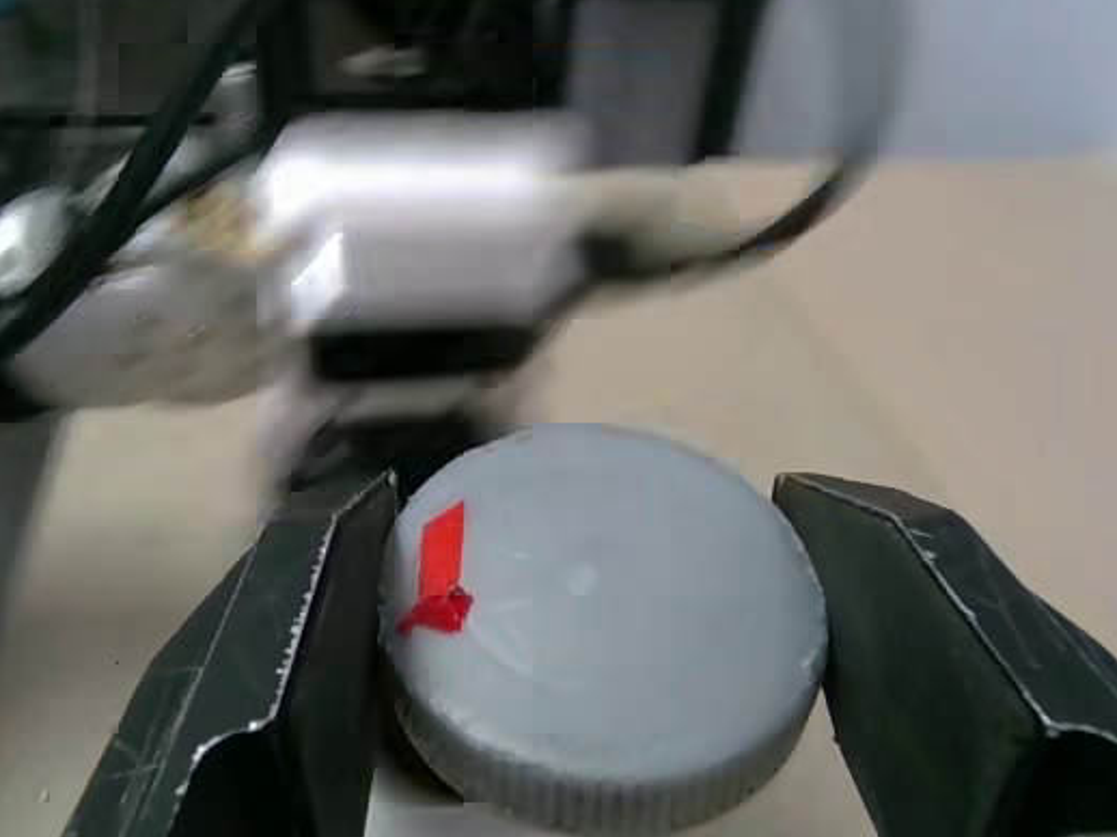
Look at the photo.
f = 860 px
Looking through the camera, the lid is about 7.9cm away.
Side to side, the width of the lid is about 4.3cm.
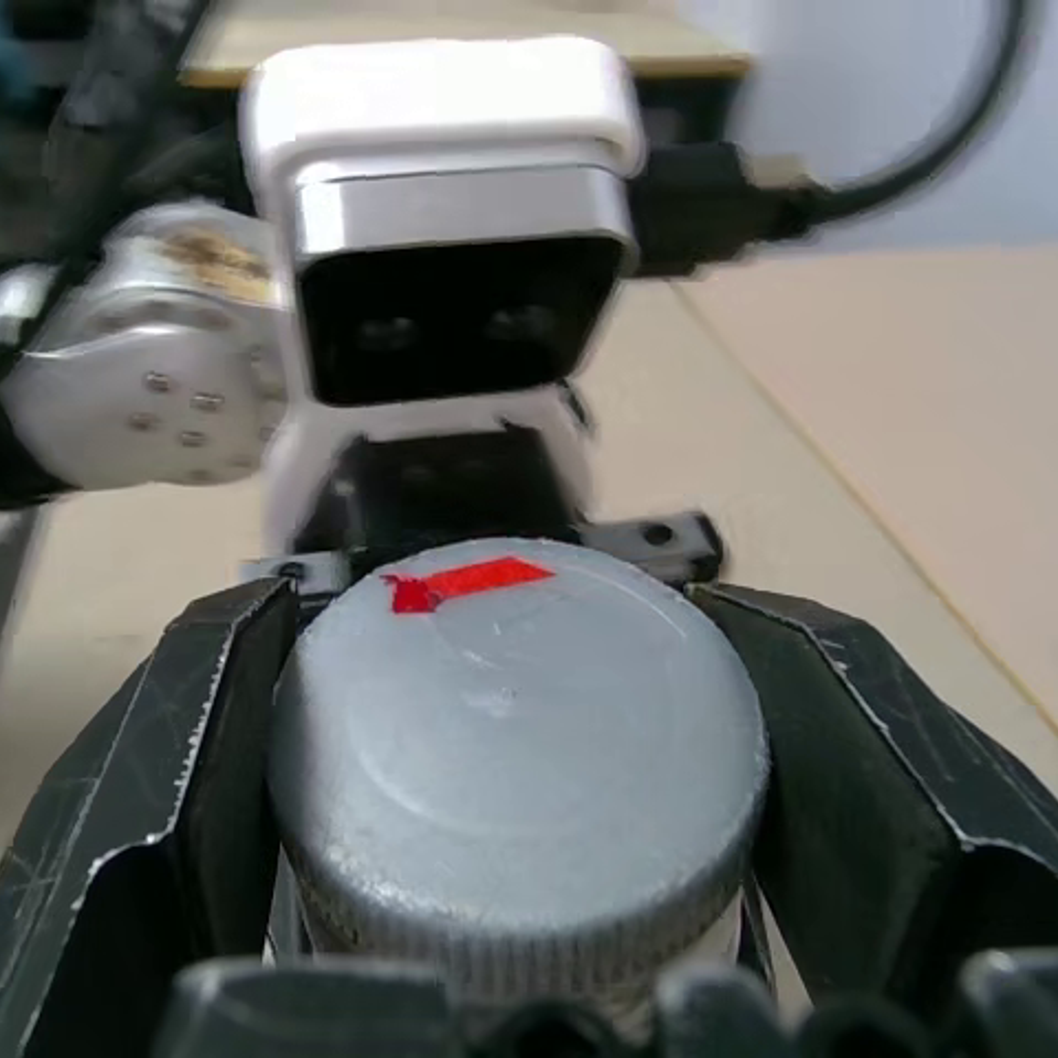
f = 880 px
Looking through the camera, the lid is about 7.9cm away.
